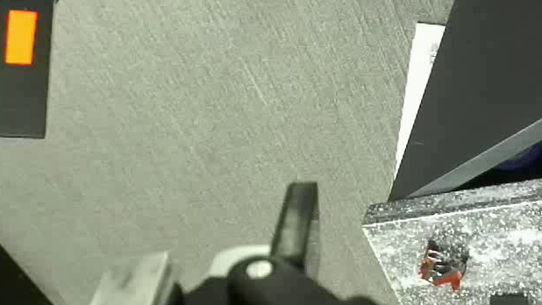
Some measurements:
Operator: Okay, the surface at (126, 300) versus the surface at (167, 12): which one's closer to the camera? Answer in JSON.
Robot: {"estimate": "surface at (126, 300)"}
Operator: Okay, the surface at (146, 16) versus the surface at (133, 191): which one's closer to the camera? Answer in JSON.
Robot: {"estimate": "surface at (146, 16)"}
Operator: Okay, the surface at (499, 302) versus the surface at (46, 237): which one's closer to the camera? Answer in JSON.
Robot: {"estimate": "surface at (499, 302)"}
Operator: Tell me how far into the scene the surface at (502, 260) sits, measured from the camera. Answer in m. Answer in JSON.
Robot: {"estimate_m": 0.64}
Operator: What's the length of the vector from the surface at (46, 237) to the surface at (167, 12) in m? Answer in JSON.
Robot: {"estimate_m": 1.20}
Operator: If you measured straight from the surface at (126, 300) to the surface at (499, 302) with a ruler, what would you get in m? Answer in JSON.
Robot: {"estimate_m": 0.64}
